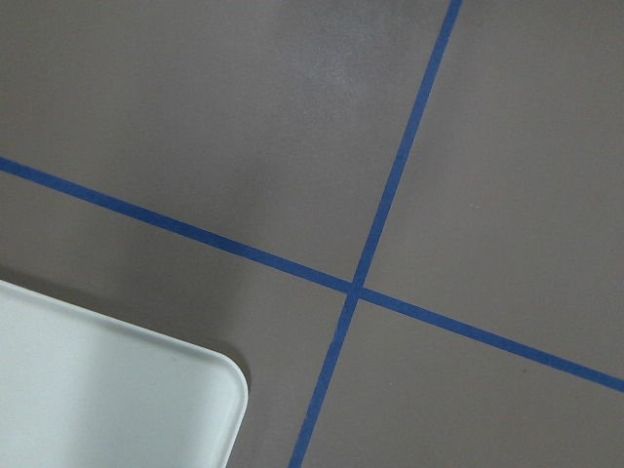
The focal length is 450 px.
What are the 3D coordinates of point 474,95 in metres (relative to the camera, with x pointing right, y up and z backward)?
(0.143, 0.122, -0.398)

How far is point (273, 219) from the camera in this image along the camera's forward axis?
0.371 meters

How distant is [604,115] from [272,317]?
1.155ft

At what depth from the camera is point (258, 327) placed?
364 mm

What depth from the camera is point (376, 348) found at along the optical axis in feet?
1.229

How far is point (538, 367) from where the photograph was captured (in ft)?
1.280

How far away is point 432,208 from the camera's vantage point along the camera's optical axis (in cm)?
38.7

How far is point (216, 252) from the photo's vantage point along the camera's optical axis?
36.4 cm

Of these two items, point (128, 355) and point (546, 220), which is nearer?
point (128, 355)

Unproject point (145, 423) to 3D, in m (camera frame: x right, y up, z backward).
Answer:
(-0.129, -0.148, -0.347)

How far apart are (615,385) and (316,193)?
0.316 metres

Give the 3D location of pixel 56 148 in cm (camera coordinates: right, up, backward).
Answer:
(-20.2, 6.6, -35.4)

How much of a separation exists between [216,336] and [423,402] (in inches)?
7.09

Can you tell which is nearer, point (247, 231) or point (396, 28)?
point (247, 231)

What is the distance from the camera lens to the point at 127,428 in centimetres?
34.5

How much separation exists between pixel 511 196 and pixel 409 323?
144mm

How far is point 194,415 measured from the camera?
35.2cm

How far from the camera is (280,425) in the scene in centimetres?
36.1

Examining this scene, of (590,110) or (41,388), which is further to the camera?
(590,110)

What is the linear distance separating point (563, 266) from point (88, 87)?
0.429 meters

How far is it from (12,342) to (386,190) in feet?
1.040
